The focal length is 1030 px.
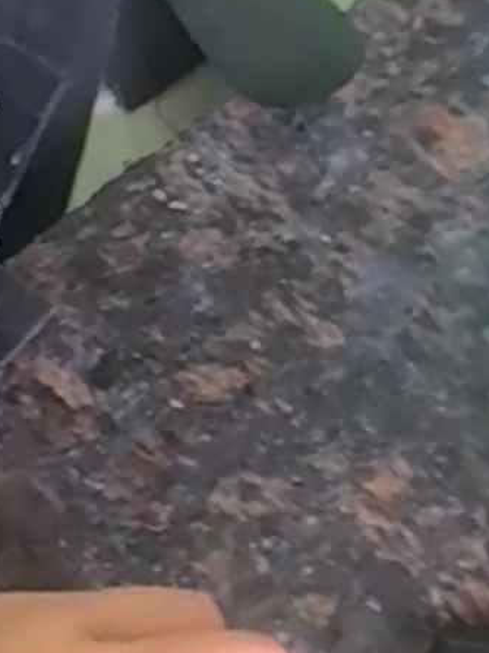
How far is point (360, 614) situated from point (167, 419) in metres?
0.061

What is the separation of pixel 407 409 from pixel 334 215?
51mm

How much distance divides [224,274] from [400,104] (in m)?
0.065

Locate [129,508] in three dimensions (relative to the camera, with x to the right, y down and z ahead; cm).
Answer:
(-2.6, 4.1, 23.2)

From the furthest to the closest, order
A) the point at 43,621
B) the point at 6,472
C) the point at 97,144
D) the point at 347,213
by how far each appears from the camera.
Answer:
the point at 97,144 → the point at 347,213 → the point at 6,472 → the point at 43,621

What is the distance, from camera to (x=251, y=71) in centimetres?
28.3

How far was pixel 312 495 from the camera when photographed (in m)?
0.235

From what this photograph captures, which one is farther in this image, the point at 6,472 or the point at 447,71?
the point at 447,71

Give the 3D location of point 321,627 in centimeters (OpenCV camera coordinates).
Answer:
(1.7, 6.5, 22.7)

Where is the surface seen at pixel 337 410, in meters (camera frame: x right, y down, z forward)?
(0.021, 0.020, 0.242)

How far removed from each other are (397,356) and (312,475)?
35mm

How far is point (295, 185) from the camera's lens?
26.0 cm

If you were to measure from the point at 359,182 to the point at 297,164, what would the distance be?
0.016 metres

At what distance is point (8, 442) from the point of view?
235 mm

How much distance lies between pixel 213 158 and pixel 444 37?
0.230 ft

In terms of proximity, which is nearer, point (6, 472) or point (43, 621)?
point (43, 621)

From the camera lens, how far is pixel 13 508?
0.755 ft

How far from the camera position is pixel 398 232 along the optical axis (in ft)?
0.845

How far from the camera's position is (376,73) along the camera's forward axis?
27.0 cm

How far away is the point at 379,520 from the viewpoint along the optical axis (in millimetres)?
234

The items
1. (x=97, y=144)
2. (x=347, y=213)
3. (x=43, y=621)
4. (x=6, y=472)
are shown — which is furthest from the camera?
(x=97, y=144)

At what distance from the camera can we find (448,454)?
24.0cm
